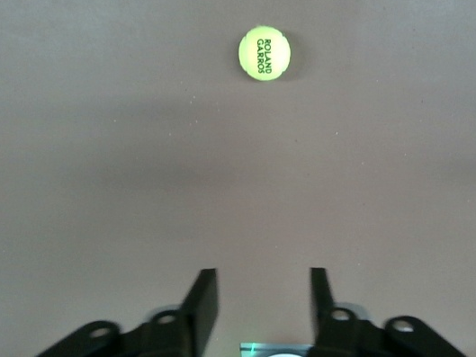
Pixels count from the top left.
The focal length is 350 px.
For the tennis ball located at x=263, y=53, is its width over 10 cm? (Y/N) N
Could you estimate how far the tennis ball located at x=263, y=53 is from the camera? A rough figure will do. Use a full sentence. The camera depth at the tennis ball located at x=263, y=53 is 44 cm.
